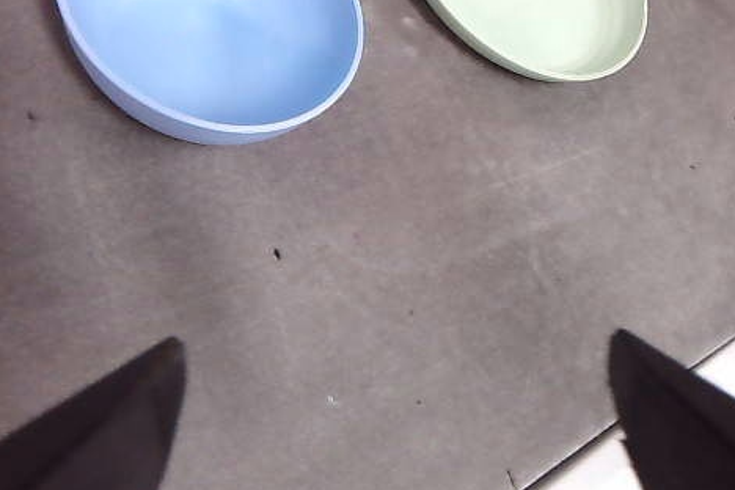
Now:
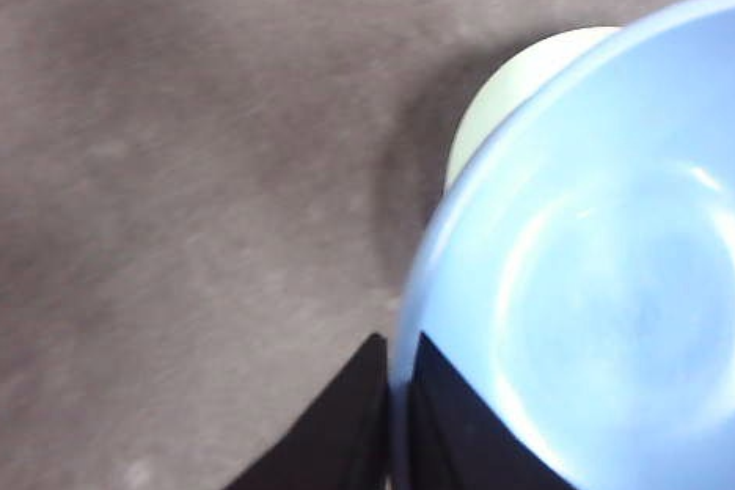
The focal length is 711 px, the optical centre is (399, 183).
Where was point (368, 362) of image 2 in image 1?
on the gripper
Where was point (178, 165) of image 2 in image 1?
out of view
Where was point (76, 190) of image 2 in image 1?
out of view
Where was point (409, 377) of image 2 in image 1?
on the gripper
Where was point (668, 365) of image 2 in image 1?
out of view
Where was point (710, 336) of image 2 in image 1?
out of view
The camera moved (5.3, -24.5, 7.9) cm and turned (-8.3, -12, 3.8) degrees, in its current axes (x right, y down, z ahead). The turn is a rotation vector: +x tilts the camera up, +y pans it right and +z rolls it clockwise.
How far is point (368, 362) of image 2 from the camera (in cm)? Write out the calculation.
In image 1: it moves with the camera, so can't triangulate
Estimated depth ≈ 10.9 cm
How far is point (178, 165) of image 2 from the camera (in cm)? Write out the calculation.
In image 1: out of view, so can't triangulate
Estimated depth ≈ 32.2 cm
